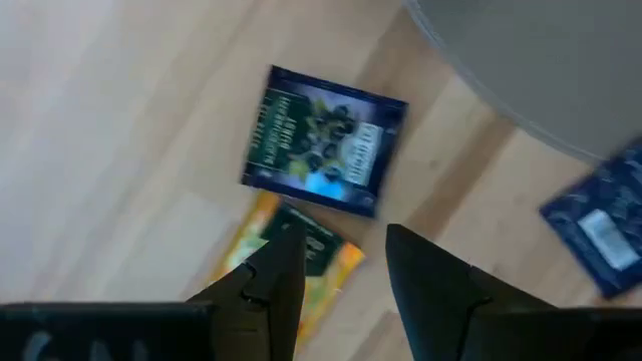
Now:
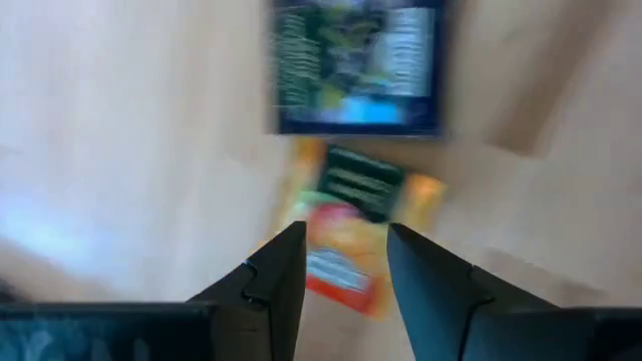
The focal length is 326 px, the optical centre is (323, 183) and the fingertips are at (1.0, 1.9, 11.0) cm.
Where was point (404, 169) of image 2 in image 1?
[338, 237]
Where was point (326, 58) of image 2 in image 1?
[305, 139]
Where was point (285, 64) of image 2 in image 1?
[270, 133]
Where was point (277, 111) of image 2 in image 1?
[252, 167]
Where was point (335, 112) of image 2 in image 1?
[298, 180]
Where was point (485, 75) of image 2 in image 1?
[410, 184]
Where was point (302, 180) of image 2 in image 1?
[256, 228]
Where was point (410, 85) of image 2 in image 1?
[360, 177]
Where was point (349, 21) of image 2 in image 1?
[325, 117]
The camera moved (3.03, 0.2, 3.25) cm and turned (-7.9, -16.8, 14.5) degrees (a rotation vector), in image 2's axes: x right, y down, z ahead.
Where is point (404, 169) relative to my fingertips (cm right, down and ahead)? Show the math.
Same point in image 1: (338, 237)
Lens distortion: small
Without the rotation = (338, 237) rotated by (7.9, 16.8, -14.5) degrees = (445, 175)
Disparity in x = 445 − 404 = 41 px
Pixels from centre = 445 − 323 = 122 px
Depth = (focal length × move right − pixels from centre × move ahead) / disparity = (326 × 3.03 − 122 × 3.25) / 41 = (987.78 − 396.5) / 41 = 591.28 / 41 = 14.4 cm
Right of the camera = (x − centre x) × depth / focal length = (404 − 323) × 14.4 / 326 = 3.6 cm
Down from the camera = (y − centre y) × depth / focal length = (169 − 183) × 14.4 / 326 = -0.6 cm
Offset = (right, down, depth) − fingertips = (3.6, -0.6, 14.4) − (1.0, 1.9, 11.0) = (2.6, -2.5, 3.4) cm
Between the fingers? no
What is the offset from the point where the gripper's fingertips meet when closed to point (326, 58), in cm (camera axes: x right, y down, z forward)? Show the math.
Same point in image 1: (305, 139)
Lens distortion: small
Without the rotation = (305, 139) rotated by (7.9, 16.8, -14.5) degrees = (385, 85)
Disparity in x = 385 − 326 = 59 px
Pixels from centre = 385 − 323 = 62 px
Depth = (focal length × move right − pixels from centre × move ahead) / disparity = (326 × 3.03 − 62 × 3.25) / 59 = (987.78 − 201.5) / 59 = 786.28 / 59 = 13.3 cm
Right of the camera = (x − centre x) × depth / focal length = (326 − 323) × 13.3 / 326 = 0.1 cm
Down from the camera = (y − centre y) × depth / focal length = (58 − 183) × 13.3 / 326 = -5.1 cm
Offset = (right, down, depth) − fingertips = (0.1, -5.1, 13.3) − (1.0, 1.9, 11.0) = (-0.9, -7.0, 2.3) cm
Between the fingers? no
